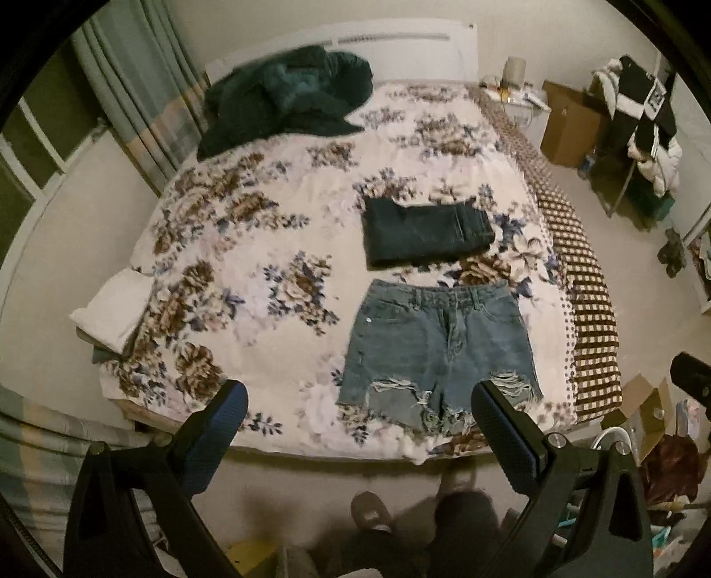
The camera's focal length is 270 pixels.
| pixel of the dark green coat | column 285, row 94 |
